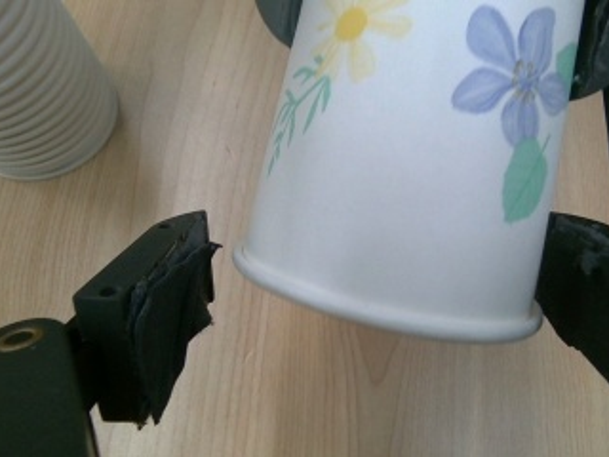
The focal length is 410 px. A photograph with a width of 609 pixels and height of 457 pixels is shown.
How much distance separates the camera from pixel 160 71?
0.723 ft

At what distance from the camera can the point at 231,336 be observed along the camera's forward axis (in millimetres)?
185

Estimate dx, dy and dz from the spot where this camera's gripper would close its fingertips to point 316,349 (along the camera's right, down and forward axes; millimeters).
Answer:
(-12, 46, 72)

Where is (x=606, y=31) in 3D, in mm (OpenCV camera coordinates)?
(55, -36, 71)

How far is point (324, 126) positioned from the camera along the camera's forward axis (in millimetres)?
68

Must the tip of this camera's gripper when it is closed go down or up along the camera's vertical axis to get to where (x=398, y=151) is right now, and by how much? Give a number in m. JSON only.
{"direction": "up", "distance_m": 0.019}

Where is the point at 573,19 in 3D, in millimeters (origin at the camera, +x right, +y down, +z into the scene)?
(46, -36, 67)

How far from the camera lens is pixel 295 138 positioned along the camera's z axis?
71 millimetres

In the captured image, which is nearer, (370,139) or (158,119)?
(370,139)

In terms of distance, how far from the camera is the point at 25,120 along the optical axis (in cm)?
16.4

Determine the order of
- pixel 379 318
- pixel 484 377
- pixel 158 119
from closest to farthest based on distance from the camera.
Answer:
1. pixel 379 318
2. pixel 484 377
3. pixel 158 119

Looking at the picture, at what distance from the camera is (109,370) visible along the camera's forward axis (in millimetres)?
68

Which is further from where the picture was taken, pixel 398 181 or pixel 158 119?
pixel 158 119

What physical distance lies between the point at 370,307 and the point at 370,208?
15mm

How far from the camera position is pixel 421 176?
63 mm

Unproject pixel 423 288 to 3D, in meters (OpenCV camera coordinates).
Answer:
(0.019, 0.009, 0.063)

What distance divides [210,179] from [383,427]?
139 millimetres

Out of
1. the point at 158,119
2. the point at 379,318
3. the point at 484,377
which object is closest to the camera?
the point at 379,318

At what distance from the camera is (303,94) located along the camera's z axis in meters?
0.071

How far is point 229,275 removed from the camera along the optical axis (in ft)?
0.632

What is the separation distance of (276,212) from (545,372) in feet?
0.585

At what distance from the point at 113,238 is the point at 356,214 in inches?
6.37

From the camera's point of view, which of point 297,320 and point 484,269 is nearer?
point 484,269

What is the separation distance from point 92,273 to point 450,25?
18.1cm

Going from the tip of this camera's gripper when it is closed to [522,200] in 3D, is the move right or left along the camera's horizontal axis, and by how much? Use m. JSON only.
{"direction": "right", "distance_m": 0.019}

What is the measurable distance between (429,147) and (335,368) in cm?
14.1

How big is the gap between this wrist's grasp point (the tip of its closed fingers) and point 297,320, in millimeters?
85
